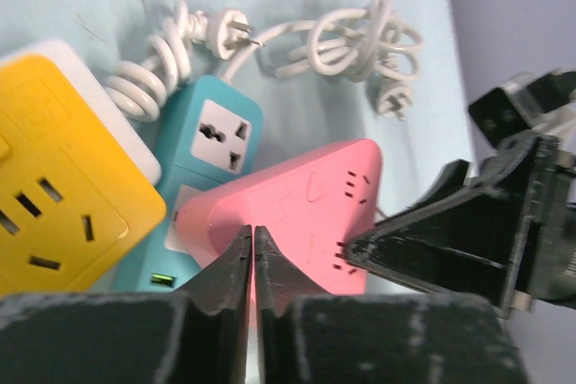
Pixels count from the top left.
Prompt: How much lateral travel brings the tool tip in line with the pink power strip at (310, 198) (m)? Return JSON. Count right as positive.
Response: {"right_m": 0.031}

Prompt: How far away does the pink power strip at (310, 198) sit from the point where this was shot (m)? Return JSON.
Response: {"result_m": 0.180}

